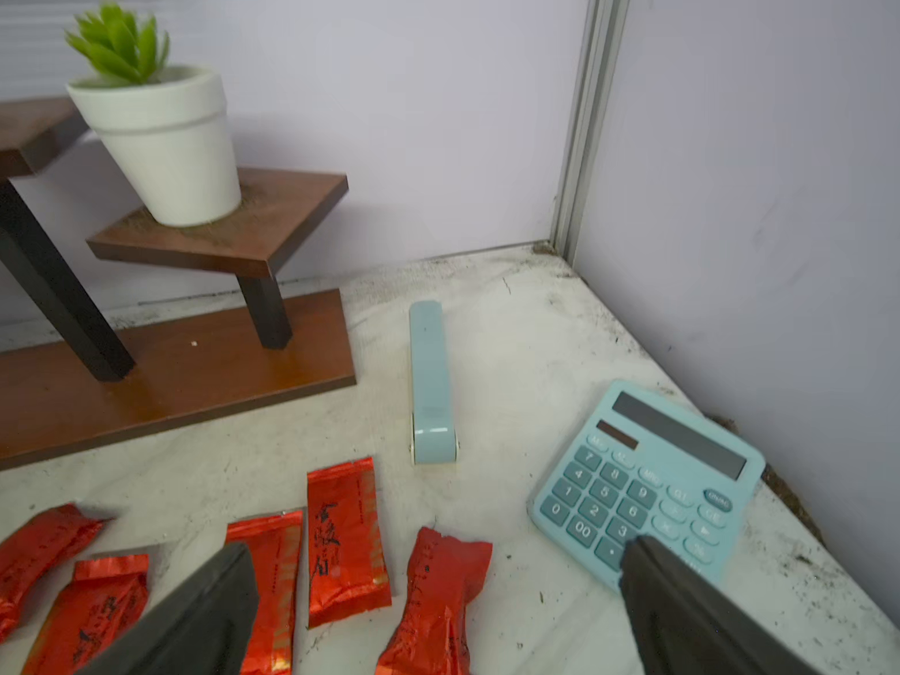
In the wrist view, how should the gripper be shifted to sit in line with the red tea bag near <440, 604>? right: 0 centimeters and down: 15 centimeters
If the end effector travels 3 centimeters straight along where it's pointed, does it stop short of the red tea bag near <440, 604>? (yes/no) yes
